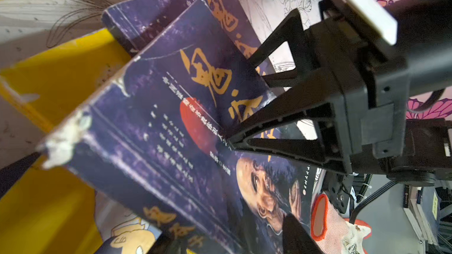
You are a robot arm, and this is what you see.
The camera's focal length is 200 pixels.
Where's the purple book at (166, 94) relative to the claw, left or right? left
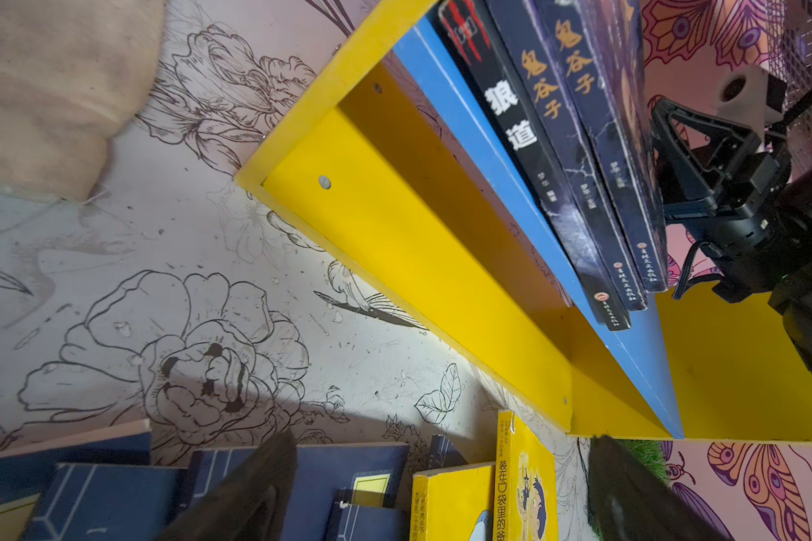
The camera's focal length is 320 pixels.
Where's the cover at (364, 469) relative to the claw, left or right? left
